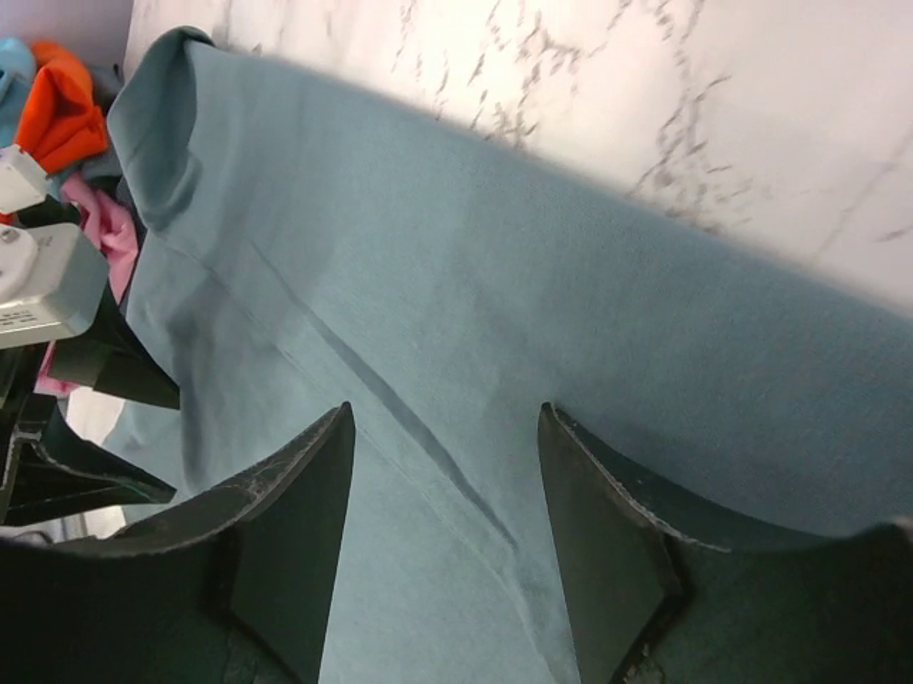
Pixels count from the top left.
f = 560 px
right of the claw: the cloth @ (347, 248)?

no

How far forward along the gripper's pointing direction does the cloth @ (347, 248) sit relative to the gripper's fingertips?

9.4 cm

